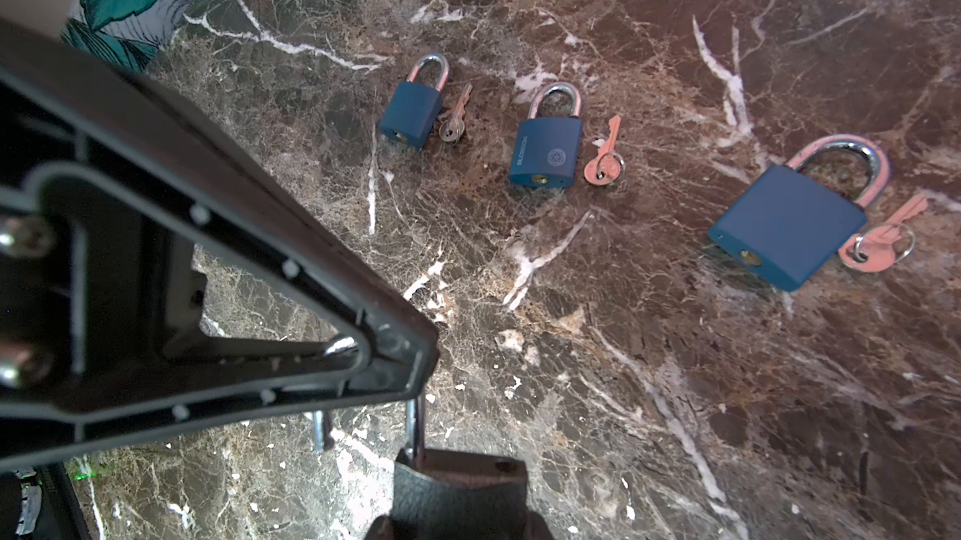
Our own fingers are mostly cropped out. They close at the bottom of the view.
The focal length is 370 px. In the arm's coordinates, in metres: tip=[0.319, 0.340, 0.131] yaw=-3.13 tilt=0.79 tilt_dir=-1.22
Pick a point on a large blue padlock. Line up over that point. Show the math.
Large blue padlock: at (788, 233)
Going straight down, the gripper lands at: (448, 534)
Error right in the picture ≈ 0.133 m
Error up in the picture ≈ 0.105 m
Picture right, in the arm's axes = (cos(yaw), sin(yaw)) = (cos(-3.13), sin(-3.13)) = (-1.000, -0.012)
Picture up, in the arm's axes = (-sin(yaw), cos(yaw)) = (0.012, -1.000)
Move = error right · picture right + error up · picture up = 0.133 · (-1.000, -0.012) + 0.105 · (0.012, -1.000) = (-0.132, -0.107) m
New position = tip + move = (0.319, 0.340) + (-0.132, -0.107) = (0.187, 0.233) m
Distance to move = √((-0.132)² + (-0.107)²) = 0.170 m
Lined up before the move (within 0.02 m)? 0.170 ≥ 0.02, so no
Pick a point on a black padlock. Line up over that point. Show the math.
Black padlock: at (460, 496)
Going straight down, the gripper lands at: (448, 534)
Error right in the picture ≈ 0.006 m
Error up in the picture ≈ 0.010 m
Picture right, in the arm's axes = (cos(yaw), sin(yaw)) = (cos(-3.13), sin(-3.13)) = (-1.000, -0.012)
Picture up, in the arm's axes = (-sin(yaw), cos(yaw)) = (0.012, -1.000)
Move = error right · picture right + error up · picture up = 0.006 · (-1.000, -0.012) + 0.010 · (0.012, -1.000) = (-0.006, -0.010) m
New position = tip + move = (0.319, 0.340) + (-0.006, -0.010) = (0.313, 0.330) m
Distance to move = √((-0.006)² + (-0.010)²) = 0.012 m
Lined up before the move (within 0.02 m)? 0.012 < 0.02, so yes
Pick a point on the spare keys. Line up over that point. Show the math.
Spare keys: at (604, 157)
Going straight down, the gripper lands at: (448, 534)
Error right in the picture ≈ 0.063 m
Error up in the picture ≈ 0.167 m
Picture right, in the arm's axes = (cos(yaw), sin(yaw)) = (cos(-3.13), sin(-3.13)) = (-1.000, -0.012)
Picture up, in the arm's axes = (-sin(yaw), cos(yaw)) = (0.012, -1.000)
Move = error right · picture right + error up · picture up = 0.063 · (-1.000, -0.012) + 0.167 · (0.012, -1.000) = (-0.061, -0.168) m
New position = tip + move = (0.319, 0.340) + (-0.061, -0.168) = (0.258, 0.172) m
Distance to move = √((-0.061)² + (-0.168)²) = 0.179 m
Lined up before the move (within 0.02 m)? 0.179 ≥ 0.02, so no
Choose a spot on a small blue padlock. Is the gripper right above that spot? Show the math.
Small blue padlock: at (411, 114)
Going straight down, the gripper lands at: (448, 534)
Error right in the picture ≈ -0.055 m
Error up in the picture ≈ 0.223 m
Picture right, in the arm's axes = (cos(yaw), sin(yaw)) = (cos(-3.13), sin(-3.13)) = (-1.000, -0.012)
Picture up, in the arm's axes = (-sin(yaw), cos(yaw)) = (0.012, -1.000)
Move = error right · picture right + error up · picture up = -0.055 · (-1.000, -0.012) + 0.223 · (0.012, -1.000) = (0.058, -0.222) m
New position = tip + move = (0.319, 0.340) + (0.058, -0.222) = (0.377, 0.118) m
Distance to move = √(0.058² + (-0.222)²) = 0.229 m
Lined up (within 0.02 m)? 0.229 ≥ 0.02, so no
